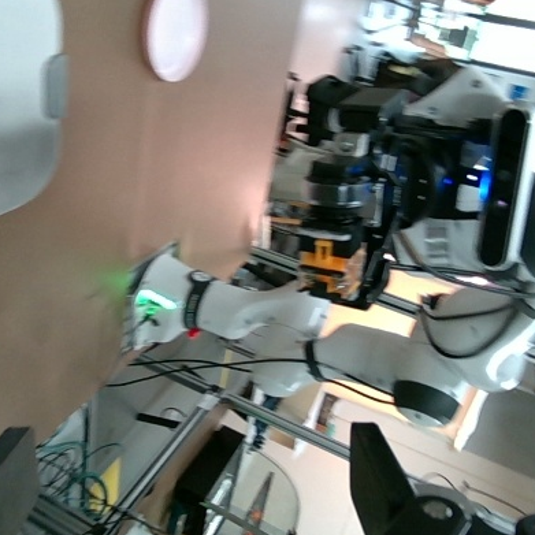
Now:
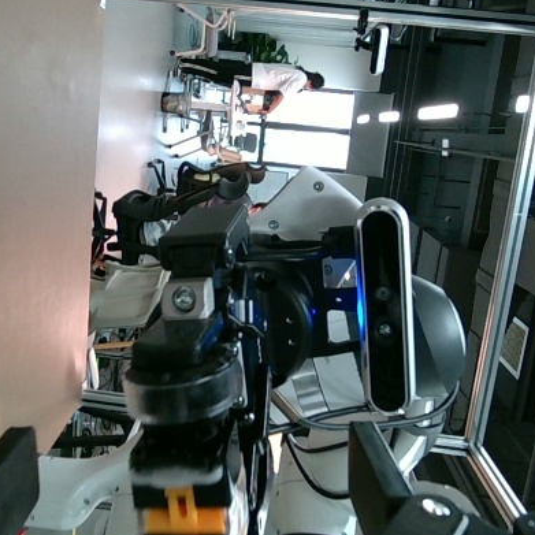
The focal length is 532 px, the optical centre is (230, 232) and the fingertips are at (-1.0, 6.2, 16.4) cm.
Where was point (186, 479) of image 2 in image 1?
[328, 236]
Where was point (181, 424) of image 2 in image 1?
[331, 207]
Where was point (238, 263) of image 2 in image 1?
[392, 132]
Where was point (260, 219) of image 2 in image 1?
[422, 105]
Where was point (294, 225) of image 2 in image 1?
[449, 113]
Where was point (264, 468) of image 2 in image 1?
[381, 271]
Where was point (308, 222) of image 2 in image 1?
[462, 112]
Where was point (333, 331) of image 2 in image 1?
[460, 201]
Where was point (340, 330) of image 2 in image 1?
[467, 201]
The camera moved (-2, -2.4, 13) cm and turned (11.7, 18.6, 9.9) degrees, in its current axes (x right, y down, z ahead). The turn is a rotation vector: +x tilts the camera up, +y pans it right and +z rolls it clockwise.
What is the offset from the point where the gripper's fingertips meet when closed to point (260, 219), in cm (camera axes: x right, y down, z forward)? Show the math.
Same point in image 1: (422, 105)
Lens distortion: small
Without the rotation = (422, 105) rotated by (-11.7, -18.6, -9.9) degrees = (226, 206)
Disparity in x = 226 - 260 = -34 px
Pixels from centre = 226 - 230 = -4 px
Depth = (focal length * move right - pixels from centre * move ahead) / disparity = (532 * (-2) - (-4) * 13) / (-34) = (-1064 - (-52)) / (-34) = -1012 / (-34) = 29.8 cm
Right of the camera = (x - centre x) * depth / focal length = (260 - 230) * 29.8 / 532 = 1.7 cm
Down from the camera = (y - centre y) * depth / focal length = (219 - 232) * 29.8 / 532 = -0.7 cm
Offset = (right, down, depth) - fingertips = (1.7, -0.7, 29.8) - (-1.0, 6.2, 16.4) = (2.7, -6.9, 13.4) cm
Between the fingers? no
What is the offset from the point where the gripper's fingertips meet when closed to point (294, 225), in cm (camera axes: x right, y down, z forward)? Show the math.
Same point in image 1: (449, 113)
Lens distortion: small
Without the rotation = (449, 113) rotated by (-11.7, -18.6, -9.9) degrees = (250, 210)
Disparity in x = 250 - 294 = -44 px
Pixels from centre = 250 - 230 = 20 px
Depth = (focal length * move right - pixels from centre * move ahead) / disparity = (532 * (-2) - 20 * 13) / (-44) = (-1064 - 260) / (-44) = -1324 / (-44) = 30.1 cm
Right of the camera = (x - centre x) * depth / focal length = (294 - 230) * 30.1 / 532 = 3.6 cm
Down from the camera = (y - centre y) * depth / focal length = (225 - 232) * 30.1 / 532 = -0.4 cm
Offset = (right, down, depth) - fingertips = (3.6, -0.4, 30.1) - (-1.0, 6.2, 16.4) = (4.6, -6.6, 13.7) cm
Between the fingers? no
